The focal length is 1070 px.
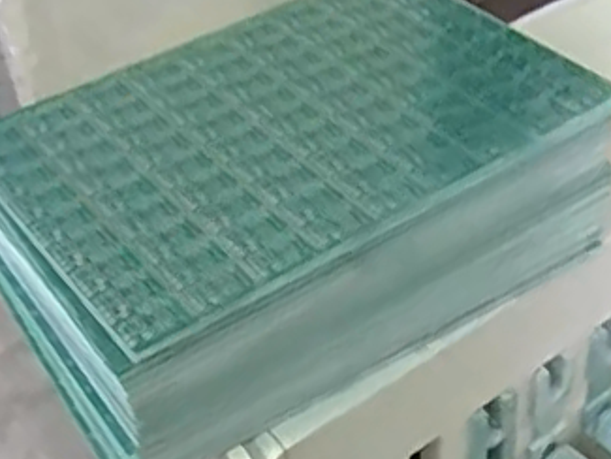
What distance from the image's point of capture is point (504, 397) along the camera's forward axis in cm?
43.3

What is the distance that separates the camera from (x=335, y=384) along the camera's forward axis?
1.215 ft

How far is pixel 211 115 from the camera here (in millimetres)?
391

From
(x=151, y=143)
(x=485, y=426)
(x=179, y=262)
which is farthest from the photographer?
(x=485, y=426)

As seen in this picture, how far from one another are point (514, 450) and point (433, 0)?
0.195 meters

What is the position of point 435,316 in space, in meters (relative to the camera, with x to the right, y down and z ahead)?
(0.047, 0.032, 0.384)

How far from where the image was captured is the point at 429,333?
1.271 feet

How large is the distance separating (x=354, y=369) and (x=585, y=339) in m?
0.128

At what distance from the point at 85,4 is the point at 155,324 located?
417 mm

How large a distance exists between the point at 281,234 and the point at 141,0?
41.2 cm

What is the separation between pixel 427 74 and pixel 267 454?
5.98 inches

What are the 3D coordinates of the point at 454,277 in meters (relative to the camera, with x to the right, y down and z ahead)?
(0.053, 0.017, 0.379)

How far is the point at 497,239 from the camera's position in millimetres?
381

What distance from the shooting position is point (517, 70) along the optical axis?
397mm

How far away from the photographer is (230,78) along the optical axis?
16.07 inches

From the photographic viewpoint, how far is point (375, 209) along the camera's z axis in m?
0.343

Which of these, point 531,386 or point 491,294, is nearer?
point 491,294

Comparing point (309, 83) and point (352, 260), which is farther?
point (309, 83)

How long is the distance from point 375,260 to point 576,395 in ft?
0.557

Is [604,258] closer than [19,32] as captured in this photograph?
Yes

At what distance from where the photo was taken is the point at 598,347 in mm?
460

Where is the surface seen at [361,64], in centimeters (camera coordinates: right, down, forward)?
(2.2, -6.3, 40.9)

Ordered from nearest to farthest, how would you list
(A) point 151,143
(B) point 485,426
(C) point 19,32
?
(A) point 151,143
(B) point 485,426
(C) point 19,32
